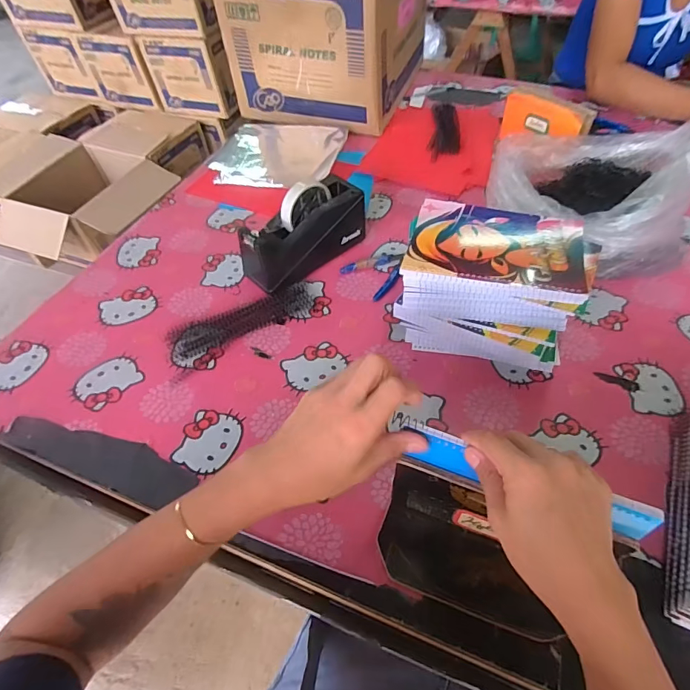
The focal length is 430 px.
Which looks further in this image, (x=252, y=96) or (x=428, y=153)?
(x=252, y=96)

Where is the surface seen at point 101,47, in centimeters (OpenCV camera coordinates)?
(-119.6, -145.8, 227.6)

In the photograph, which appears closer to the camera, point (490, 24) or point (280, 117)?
point (280, 117)

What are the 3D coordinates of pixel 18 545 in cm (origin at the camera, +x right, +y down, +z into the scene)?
(-100.5, 62.2, 134.8)

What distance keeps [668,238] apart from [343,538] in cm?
62.6

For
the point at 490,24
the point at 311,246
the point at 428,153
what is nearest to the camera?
the point at 311,246

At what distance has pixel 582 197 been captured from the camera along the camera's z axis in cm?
63.5

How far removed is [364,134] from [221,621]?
4.276 ft

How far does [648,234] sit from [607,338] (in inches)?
5.96

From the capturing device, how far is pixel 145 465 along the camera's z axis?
0.510 m

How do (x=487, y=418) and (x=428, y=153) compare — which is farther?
(x=428, y=153)

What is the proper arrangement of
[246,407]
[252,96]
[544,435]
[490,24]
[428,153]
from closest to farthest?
[544,435] → [246,407] → [428,153] → [252,96] → [490,24]

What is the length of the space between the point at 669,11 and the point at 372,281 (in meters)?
1.025

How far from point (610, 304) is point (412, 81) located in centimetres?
85.2

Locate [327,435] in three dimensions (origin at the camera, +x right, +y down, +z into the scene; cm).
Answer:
(-1.2, 6.8, 31.8)

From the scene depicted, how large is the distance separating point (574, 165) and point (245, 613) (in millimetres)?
1320

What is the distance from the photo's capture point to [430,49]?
246.4 cm

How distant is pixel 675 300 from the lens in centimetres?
62.8

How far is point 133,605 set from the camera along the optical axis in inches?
12.46

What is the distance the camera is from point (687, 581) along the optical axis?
14.14 inches

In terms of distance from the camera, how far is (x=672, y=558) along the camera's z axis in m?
0.396

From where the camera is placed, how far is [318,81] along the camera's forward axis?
0.948 meters

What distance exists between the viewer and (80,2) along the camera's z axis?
215.8cm
